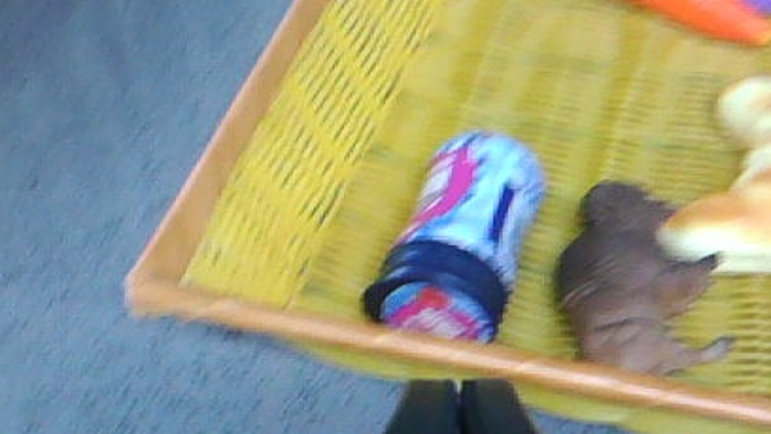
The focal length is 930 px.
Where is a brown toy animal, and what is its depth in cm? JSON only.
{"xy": [620, 289], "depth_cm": 34.2}
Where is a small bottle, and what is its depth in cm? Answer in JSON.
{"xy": [445, 285], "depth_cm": 31.4}
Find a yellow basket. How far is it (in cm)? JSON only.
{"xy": [428, 31], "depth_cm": 48.0}
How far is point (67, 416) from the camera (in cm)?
34.1
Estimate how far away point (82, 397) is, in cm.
34.6
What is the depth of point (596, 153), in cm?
42.4
